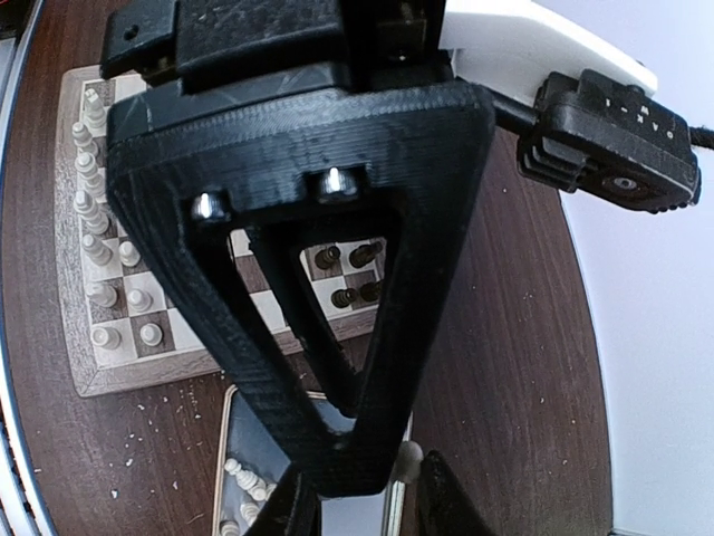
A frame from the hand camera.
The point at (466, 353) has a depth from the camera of 39 centimeters.
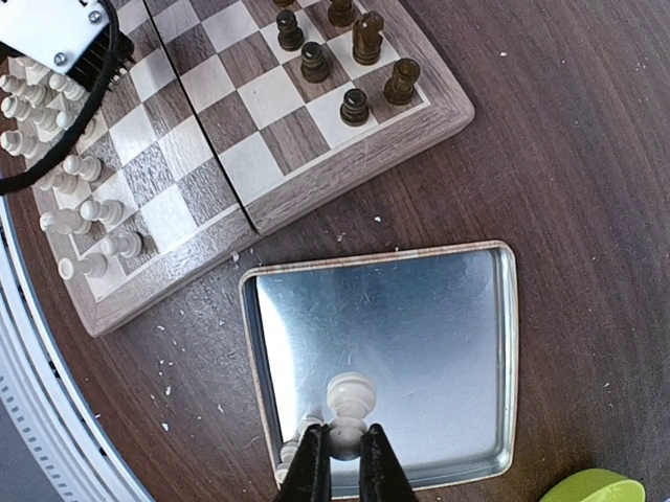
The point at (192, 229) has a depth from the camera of 19 centimeters.
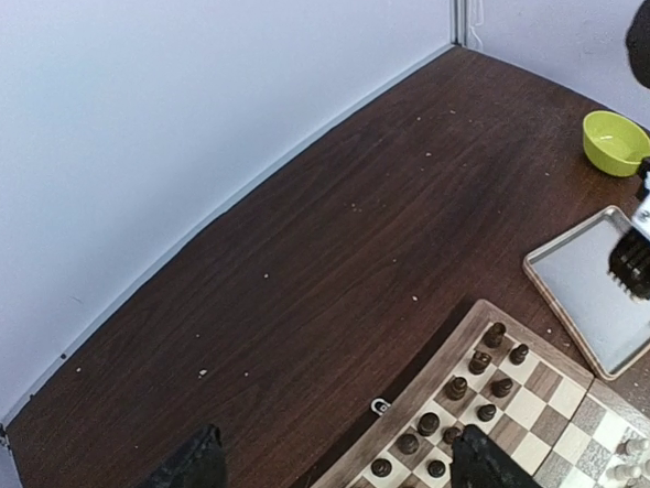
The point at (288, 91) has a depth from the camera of 52 centimeters.
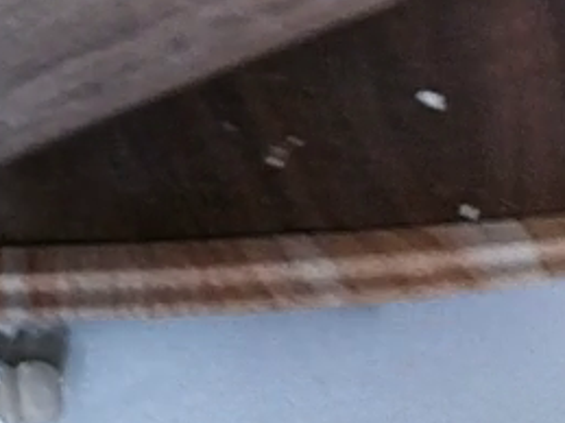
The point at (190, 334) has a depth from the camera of 12 centimeters.
